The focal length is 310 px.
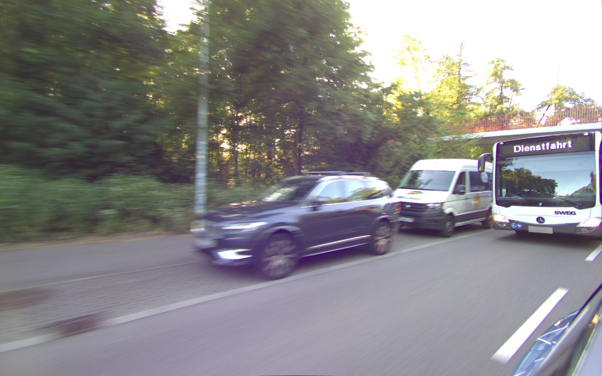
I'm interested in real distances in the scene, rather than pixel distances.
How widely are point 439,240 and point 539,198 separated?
292 cm

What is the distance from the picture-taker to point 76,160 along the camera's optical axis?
8271mm

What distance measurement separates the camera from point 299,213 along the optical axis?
544 cm

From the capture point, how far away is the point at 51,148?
7.38 metres

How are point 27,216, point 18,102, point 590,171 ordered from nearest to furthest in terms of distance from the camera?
point 27,216
point 18,102
point 590,171

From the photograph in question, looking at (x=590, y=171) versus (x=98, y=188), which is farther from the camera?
(x=590, y=171)

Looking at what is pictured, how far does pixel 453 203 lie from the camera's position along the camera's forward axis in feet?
32.2

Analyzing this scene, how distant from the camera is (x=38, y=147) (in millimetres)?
8011

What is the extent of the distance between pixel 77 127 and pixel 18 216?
2.78 meters

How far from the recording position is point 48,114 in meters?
8.16

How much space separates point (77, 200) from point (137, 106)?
4138 millimetres

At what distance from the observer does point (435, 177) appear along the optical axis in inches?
454

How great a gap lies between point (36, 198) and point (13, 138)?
2.83 metres

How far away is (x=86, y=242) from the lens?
6.80 m

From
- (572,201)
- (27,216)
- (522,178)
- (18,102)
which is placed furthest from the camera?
(522,178)

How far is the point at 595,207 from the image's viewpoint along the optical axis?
25.7 feet

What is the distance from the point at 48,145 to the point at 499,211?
1287 cm

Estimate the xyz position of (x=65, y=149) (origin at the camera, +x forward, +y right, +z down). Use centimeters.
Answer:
(773, -575, -83)

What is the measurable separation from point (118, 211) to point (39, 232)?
1.63 m

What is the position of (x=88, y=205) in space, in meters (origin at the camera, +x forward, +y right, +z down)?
(7.26, -4.87, 0.47)

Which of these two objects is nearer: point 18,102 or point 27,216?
point 27,216

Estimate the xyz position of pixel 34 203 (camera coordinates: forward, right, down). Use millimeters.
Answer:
(6648, -5606, 383)

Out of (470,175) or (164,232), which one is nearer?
(164,232)
